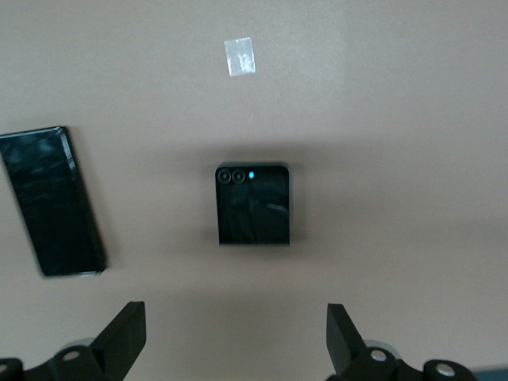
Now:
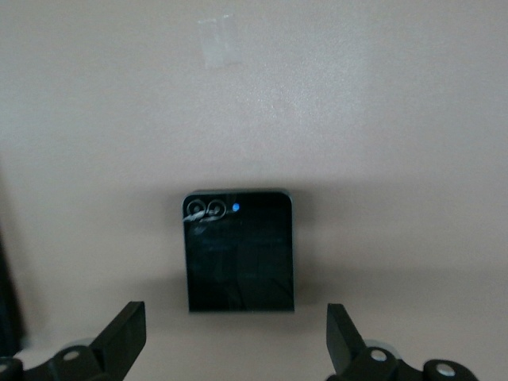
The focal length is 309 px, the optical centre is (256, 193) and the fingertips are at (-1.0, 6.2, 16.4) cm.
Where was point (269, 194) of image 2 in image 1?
[273, 167]
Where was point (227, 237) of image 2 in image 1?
[245, 195]
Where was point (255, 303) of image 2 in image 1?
[264, 238]
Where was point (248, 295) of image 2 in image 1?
[259, 232]
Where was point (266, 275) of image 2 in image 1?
[271, 220]
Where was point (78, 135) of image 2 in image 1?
[138, 119]
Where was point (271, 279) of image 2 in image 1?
[275, 222]
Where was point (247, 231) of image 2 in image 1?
[258, 191]
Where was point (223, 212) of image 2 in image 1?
[243, 178]
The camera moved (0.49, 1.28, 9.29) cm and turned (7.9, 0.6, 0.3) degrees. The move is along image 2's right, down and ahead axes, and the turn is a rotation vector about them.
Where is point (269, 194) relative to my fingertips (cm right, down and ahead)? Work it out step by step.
In image 1: (273, 167)
Lens distortion: small, but the parallax is too slight for a reliable depth
Depth by eye ≈ 18.7 cm
Right of the camera = (x − centre x) × depth ÷ focal length = (269 − 256) × 18.7 ÷ 309 = 0.8 cm
Down from the camera = (y − centre y) × depth ÷ focal length = (194 − 193) × 18.7 ÷ 309 = 0.1 cm
From the fingertips = (right, down, depth) − fingertips = (0.8, 0.1, 18.7) − (-1.0, 6.2, 16.4) = (1.8, -6.1, 2.3) cm
Between the fingers? no
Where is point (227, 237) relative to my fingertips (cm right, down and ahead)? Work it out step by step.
In image 1: (245, 195)
Lens distortion: small
Without the rotation = (245, 195) rotated by (-7.9, -0.6, -0.3) degrees = (242, 238)
Disparity in x = 242 − 227 = 15 px
Pixels from centre = 242 − 256 = -14 px
Depth = (focal length × move right − pixels from centre × move ahead) ÷ disparity = (309 × 0.49 − (-14) × 9.29) ÷ 15 = (151.41 − (-130.06)) ÷ 15 = 281.47 ÷ 15 = 18.8 cm
Right of the camera = (x − centre x) × depth ÷ focal length = (227 − 256) × 18.8 ÷ 309 = -1.8 cm
Down from the camera = (y − centre y) × depth ÷ focal length = (237 − 193) × 18.8 ÷ 309 = 2.7 cm
From the fingertips = (right, down, depth) − fingertips = (-1.8, 2.7, 18.8) − (-1.0, 6.2, 16.4) = (-0.8, -3.5, 2.4) cm
Between the fingers? no
